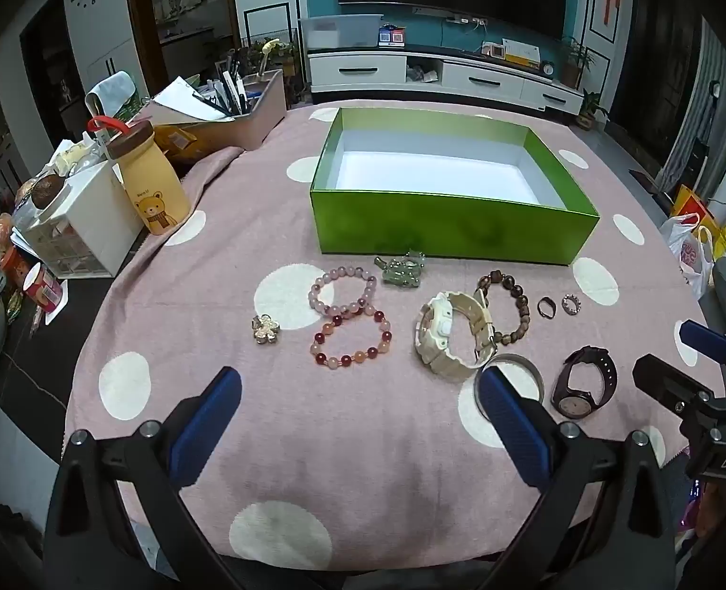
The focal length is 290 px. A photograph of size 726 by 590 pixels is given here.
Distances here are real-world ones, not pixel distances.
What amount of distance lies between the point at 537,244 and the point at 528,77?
202.4 centimetres

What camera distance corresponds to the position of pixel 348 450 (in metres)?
0.178

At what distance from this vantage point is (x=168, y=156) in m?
0.341

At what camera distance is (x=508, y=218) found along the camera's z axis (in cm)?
22.2

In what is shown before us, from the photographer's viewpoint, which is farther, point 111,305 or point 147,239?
point 147,239

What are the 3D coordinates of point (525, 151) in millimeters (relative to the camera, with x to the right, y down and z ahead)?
(239, -208, 341)

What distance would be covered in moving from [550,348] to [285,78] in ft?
6.328

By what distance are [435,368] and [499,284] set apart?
112mm

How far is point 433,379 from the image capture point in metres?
0.206

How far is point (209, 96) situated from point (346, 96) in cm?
153.8

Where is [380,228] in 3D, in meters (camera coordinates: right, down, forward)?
(0.015, -0.057, 0.245)

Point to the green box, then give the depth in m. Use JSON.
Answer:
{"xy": [454, 221], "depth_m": 0.232}

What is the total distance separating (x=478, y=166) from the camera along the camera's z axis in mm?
368

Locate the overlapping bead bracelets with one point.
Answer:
(347,316)

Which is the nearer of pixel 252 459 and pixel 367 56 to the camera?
pixel 252 459

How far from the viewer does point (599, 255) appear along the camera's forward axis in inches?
10.85

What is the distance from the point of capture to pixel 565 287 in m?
0.251

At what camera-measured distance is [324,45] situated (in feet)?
4.114

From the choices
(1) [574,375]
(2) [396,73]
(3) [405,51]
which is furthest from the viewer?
(2) [396,73]
